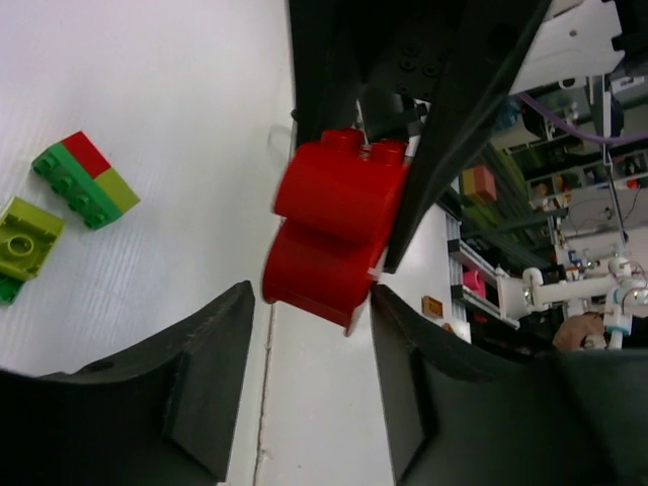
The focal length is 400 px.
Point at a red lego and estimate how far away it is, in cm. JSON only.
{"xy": [338, 194], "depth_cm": 11.3}
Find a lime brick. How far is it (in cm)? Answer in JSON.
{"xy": [111, 182], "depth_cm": 29.2}
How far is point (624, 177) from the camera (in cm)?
508.3
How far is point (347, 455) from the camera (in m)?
0.481
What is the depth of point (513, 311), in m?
1.053
